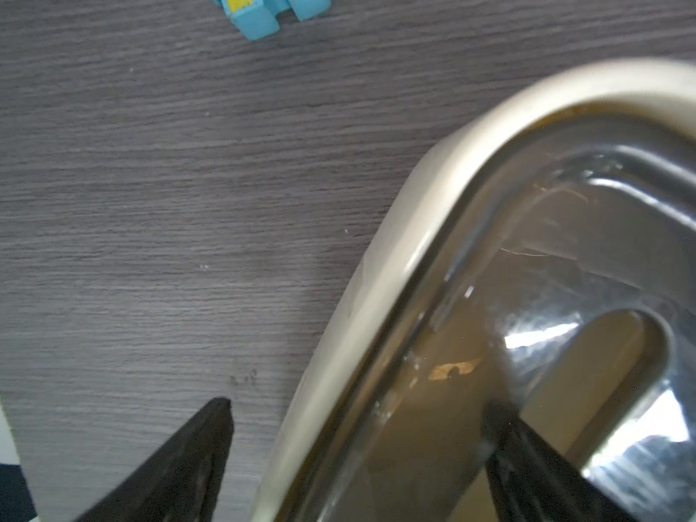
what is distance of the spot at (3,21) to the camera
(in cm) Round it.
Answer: The spot at (3,21) sits 13 cm from the camera.
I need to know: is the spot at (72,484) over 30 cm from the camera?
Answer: No
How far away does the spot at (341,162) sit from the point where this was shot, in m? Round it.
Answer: Measured from the camera, the spot at (341,162) is 0.12 m away.
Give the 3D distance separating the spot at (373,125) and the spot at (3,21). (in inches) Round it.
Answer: The Euclidean distance from the spot at (373,125) to the spot at (3,21) measures 7 in.
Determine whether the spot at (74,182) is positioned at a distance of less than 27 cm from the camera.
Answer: Yes
